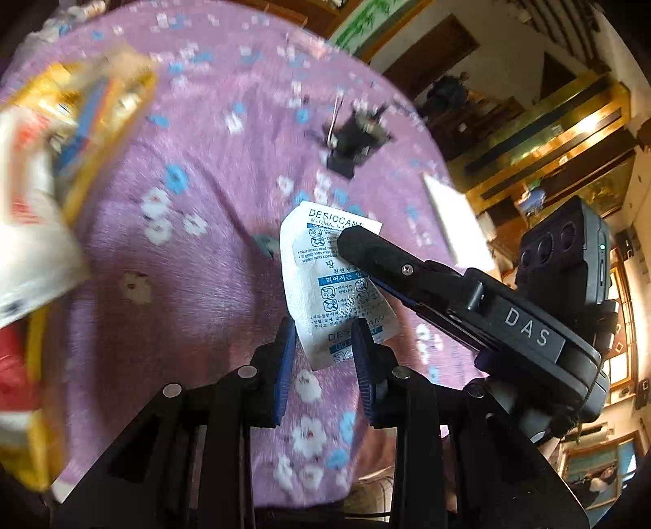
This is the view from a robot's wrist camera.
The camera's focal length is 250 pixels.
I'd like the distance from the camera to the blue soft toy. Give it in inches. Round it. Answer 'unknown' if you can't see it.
unknown
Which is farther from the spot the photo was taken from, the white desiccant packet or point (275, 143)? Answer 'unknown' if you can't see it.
point (275, 143)
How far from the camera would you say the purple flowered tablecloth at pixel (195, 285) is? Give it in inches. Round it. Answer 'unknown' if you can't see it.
6 inches
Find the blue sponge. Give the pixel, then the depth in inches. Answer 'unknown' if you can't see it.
unknown
